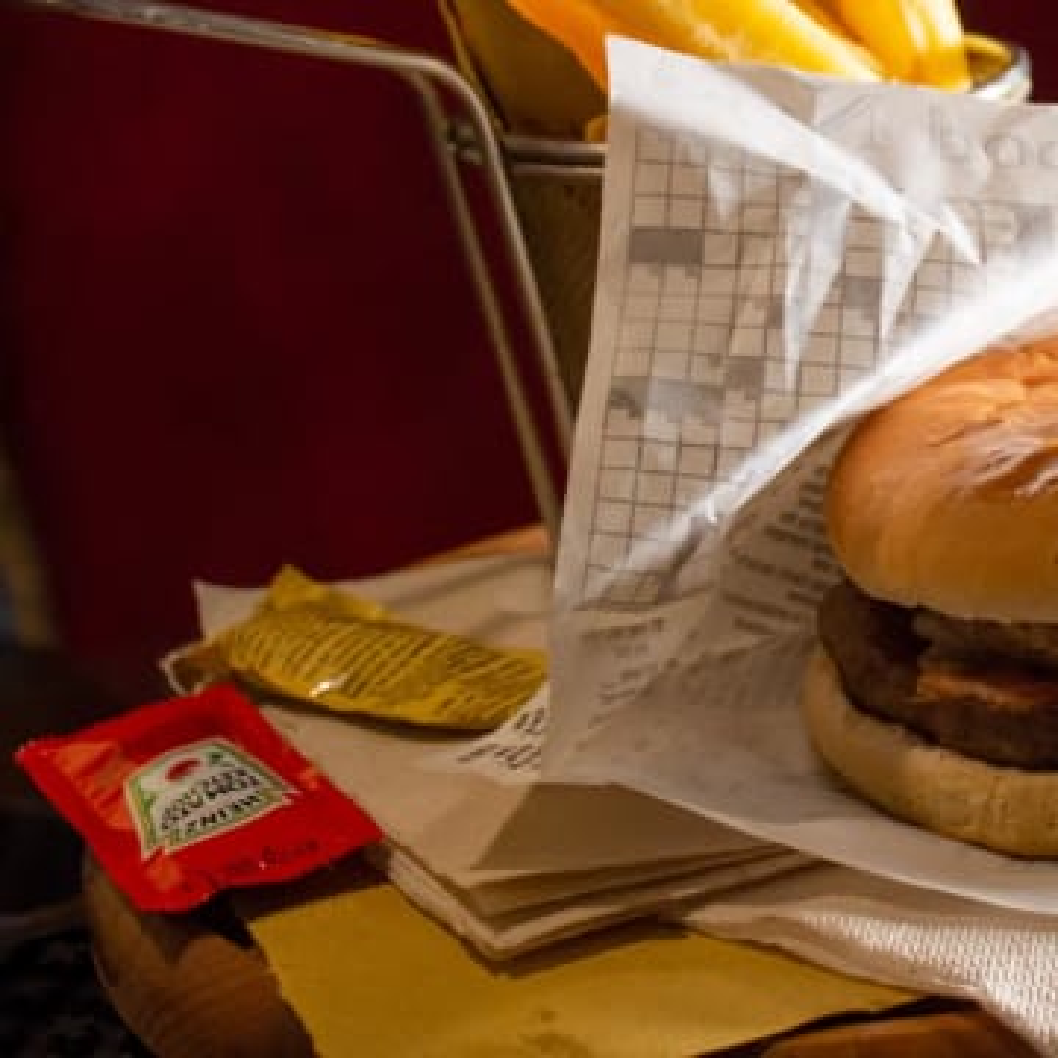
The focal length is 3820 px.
### How far from the camera would you say the newspaper wrapping paper is?
(A) 27.6 cm
(B) 58.7 cm
(B)

